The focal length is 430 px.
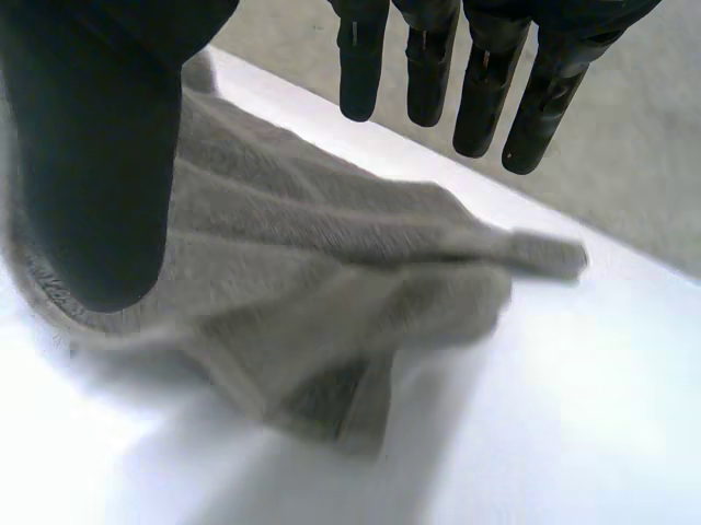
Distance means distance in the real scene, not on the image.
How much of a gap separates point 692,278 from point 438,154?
0.376 metres

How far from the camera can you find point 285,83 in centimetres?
75.4

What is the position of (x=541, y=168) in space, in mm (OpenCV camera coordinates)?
(275, -127, 606)

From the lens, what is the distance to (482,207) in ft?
1.823

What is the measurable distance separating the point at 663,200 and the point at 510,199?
184mm

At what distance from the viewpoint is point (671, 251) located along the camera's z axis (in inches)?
21.98

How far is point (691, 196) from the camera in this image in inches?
20.87

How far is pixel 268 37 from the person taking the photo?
0.769 meters

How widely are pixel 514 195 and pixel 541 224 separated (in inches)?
3.08

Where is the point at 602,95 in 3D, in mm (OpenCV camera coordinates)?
(327, -208, 544)

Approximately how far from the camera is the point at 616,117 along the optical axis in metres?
0.544

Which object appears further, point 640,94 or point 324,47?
point 324,47

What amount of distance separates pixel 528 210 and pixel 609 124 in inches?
5.73

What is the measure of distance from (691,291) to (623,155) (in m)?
0.186

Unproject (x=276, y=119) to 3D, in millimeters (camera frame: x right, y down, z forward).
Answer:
(-100, -200, 619)

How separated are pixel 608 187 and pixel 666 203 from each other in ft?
0.227

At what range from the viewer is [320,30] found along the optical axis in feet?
2.342

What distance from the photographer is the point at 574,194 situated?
0.596 meters

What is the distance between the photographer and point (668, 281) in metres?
0.510
